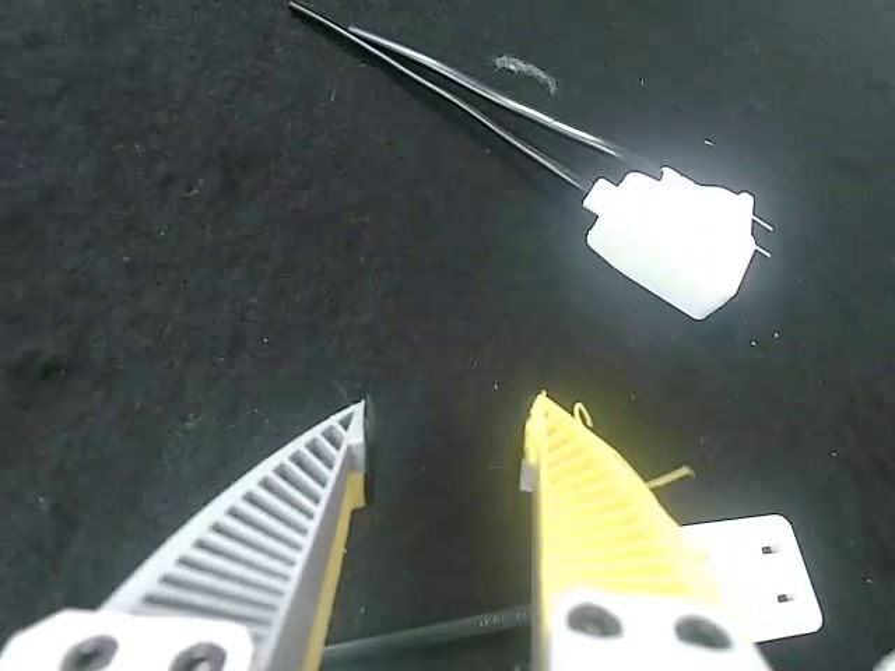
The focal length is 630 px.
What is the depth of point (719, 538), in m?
0.160
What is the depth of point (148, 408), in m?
0.165
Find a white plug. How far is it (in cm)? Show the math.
Location: (676, 234)
Endpoints: (599, 179), (744, 270)
Apparent size = √((744 − 599)² + (270 − 179)²) = 171 px
Real size ≈ 5.4 cm
Depth = focal length × real size ÷ apparent size = 630 × 5.4 ÷ 171 = 19.9 cm
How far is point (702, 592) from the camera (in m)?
0.081
